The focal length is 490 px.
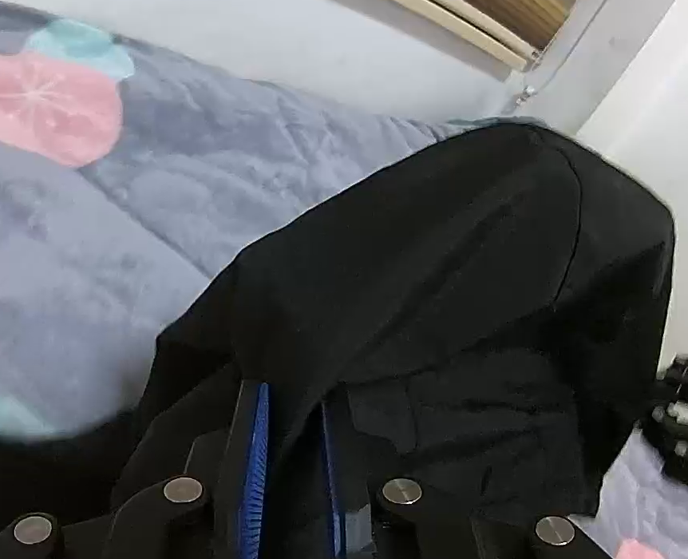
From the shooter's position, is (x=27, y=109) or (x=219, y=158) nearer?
(x=27, y=109)

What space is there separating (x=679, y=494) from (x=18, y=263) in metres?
0.921

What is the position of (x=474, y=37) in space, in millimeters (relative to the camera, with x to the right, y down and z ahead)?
(242, -427, 791)

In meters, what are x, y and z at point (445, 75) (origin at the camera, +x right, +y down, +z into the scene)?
(0.202, -0.388, 0.883)

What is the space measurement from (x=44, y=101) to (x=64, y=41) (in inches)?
5.02

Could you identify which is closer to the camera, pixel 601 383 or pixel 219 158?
pixel 601 383

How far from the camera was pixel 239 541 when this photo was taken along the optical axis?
0.066 m

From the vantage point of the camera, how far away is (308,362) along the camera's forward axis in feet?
0.375

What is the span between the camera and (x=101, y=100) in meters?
0.506

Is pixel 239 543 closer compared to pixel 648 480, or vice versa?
pixel 239 543

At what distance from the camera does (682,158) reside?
818mm

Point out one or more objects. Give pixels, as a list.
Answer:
- black garment (452,295)

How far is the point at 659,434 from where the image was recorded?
0.205 m

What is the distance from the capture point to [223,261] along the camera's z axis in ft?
1.578

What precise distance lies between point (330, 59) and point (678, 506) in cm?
92.8

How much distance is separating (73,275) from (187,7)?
1.513 feet

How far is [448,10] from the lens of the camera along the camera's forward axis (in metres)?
0.736

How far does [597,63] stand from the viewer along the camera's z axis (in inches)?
31.78
